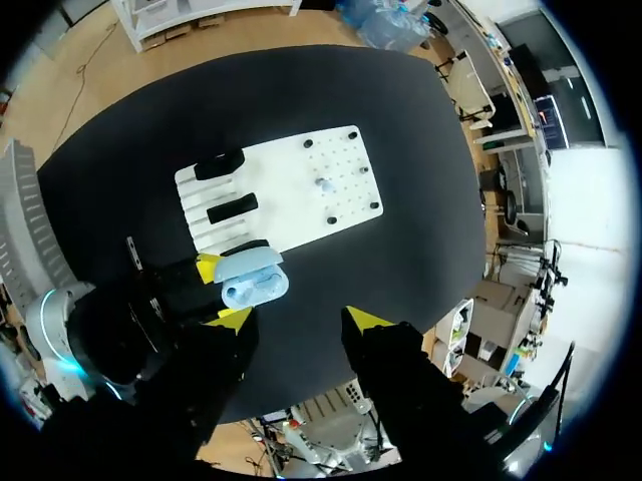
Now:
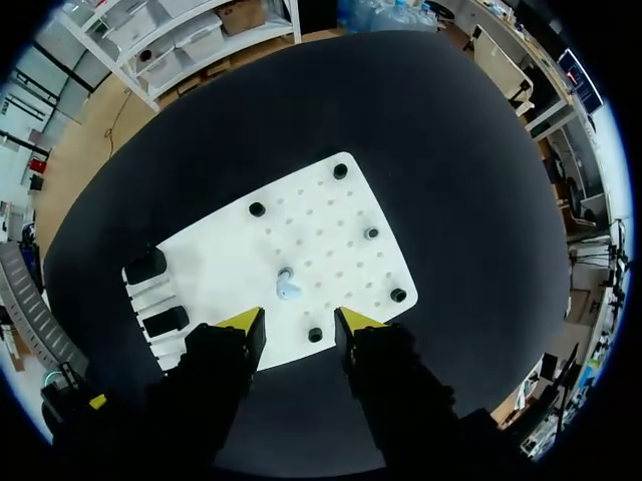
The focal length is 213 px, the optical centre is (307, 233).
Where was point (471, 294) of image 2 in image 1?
[411, 220]
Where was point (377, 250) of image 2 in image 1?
[365, 179]
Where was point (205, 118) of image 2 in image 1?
[267, 76]
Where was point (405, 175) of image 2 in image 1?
[382, 146]
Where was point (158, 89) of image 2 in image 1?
[148, 30]
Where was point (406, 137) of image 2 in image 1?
[386, 126]
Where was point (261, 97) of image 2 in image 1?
[309, 77]
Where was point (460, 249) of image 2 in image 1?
[406, 192]
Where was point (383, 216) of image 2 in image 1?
[369, 163]
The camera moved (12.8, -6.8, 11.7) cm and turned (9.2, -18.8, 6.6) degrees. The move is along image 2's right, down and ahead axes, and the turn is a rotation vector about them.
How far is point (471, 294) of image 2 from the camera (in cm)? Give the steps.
Match in image 1: (411, 220)
Lens distortion: too large to triangulate
Depth ≈ 17.6 cm
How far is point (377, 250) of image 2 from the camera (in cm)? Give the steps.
Match in image 1: (365, 179)
Lens distortion: small
Corrected for the turn = (365, 179) rotated by (-9.2, 18.8, -6.6) degrees = (441, 198)
Shift in x = 441 − 377 = 64 px
Pixels from centre = 441 − 307 = 134 px
Depth = (focal length × move right − pixels from centre × move ahead) / shift = (213 × 12.8 − 134 × 11.7) / 64 = (2726.4 − 1567.8) / 64 = 1158.6 / 64 = 18.1 cm
